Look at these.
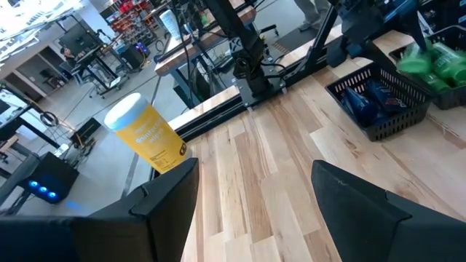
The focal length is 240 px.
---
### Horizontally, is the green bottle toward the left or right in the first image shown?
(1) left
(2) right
(2) right

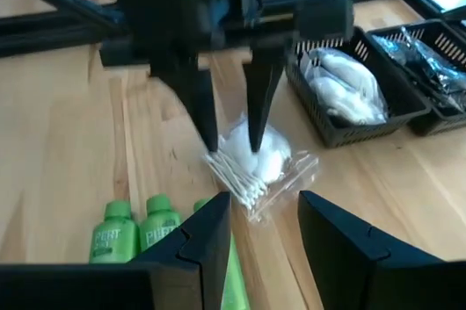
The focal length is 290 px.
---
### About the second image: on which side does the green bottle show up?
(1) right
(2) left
(2) left

